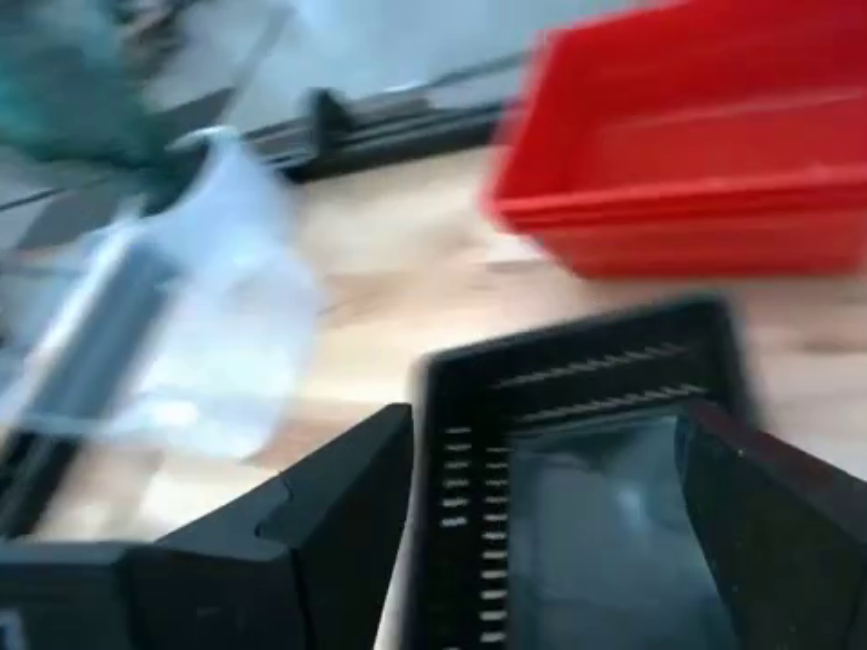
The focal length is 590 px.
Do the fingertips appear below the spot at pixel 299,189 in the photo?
yes
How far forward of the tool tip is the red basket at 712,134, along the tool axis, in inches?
8.6
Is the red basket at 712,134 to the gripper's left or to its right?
right
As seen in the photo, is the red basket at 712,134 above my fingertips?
yes
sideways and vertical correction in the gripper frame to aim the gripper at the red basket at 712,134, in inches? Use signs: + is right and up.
[4.1, 1.7]
